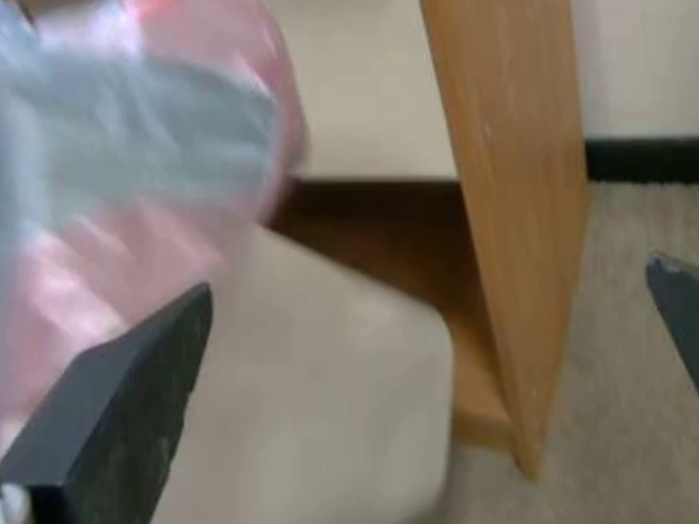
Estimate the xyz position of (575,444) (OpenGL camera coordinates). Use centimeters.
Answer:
(23.1, -14.0, -55.1)

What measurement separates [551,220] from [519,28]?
17.0 cm

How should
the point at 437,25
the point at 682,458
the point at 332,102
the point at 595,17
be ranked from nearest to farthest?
the point at 437,25 → the point at 332,102 → the point at 682,458 → the point at 595,17

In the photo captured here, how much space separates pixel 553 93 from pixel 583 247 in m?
0.21

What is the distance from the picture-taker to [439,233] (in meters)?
0.69

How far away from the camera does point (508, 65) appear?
1.364 feet

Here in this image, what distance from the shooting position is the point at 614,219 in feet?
2.29

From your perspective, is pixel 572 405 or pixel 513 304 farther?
pixel 572 405

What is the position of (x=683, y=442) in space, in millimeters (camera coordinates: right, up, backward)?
(323, -131, -512)

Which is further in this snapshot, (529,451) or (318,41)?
(529,451)

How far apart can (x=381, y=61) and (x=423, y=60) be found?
1.20 inches

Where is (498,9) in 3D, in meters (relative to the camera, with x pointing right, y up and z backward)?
(0.110, 0.139, -0.393)

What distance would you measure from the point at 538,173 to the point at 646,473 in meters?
0.24

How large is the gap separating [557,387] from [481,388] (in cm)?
11.3

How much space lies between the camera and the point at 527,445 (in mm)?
524

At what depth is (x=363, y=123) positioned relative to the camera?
400 millimetres

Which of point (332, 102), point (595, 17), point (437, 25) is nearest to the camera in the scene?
point (437, 25)

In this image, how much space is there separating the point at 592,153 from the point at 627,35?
137 mm

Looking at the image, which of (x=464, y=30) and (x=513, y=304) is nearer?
(x=464, y=30)

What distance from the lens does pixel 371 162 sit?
1.381ft

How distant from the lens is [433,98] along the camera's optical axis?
35.9 cm

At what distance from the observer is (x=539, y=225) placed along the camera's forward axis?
510 mm

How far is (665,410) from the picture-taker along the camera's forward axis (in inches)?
21.08
